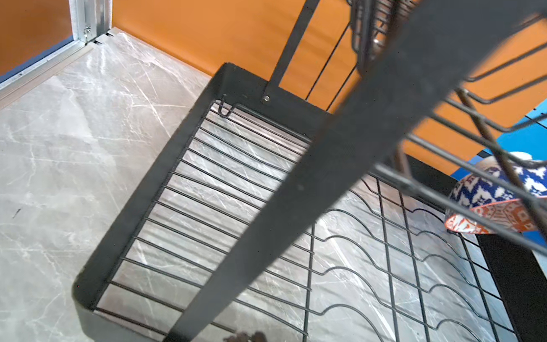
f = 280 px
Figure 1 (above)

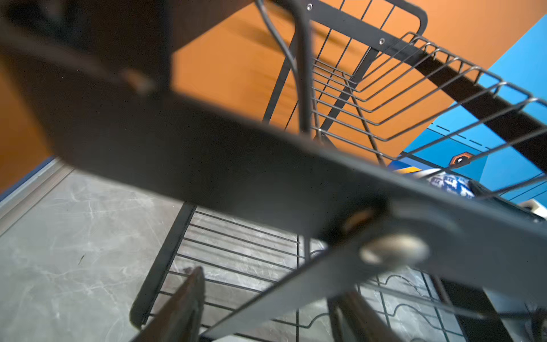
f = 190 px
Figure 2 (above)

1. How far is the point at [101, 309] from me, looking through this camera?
Roughly 18.5 centimetres.
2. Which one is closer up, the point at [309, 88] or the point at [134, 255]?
The point at [309, 88].
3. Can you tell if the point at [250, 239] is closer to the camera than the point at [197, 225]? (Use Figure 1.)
Yep.
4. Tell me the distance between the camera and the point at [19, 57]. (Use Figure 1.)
Roughly 33.3 centimetres.
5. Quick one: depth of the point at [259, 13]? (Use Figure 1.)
Roughly 39.6 centimetres.
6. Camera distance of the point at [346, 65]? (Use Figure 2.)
Roughly 34.6 centimetres.
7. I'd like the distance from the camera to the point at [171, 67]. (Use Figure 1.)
Roughly 39.8 centimetres.
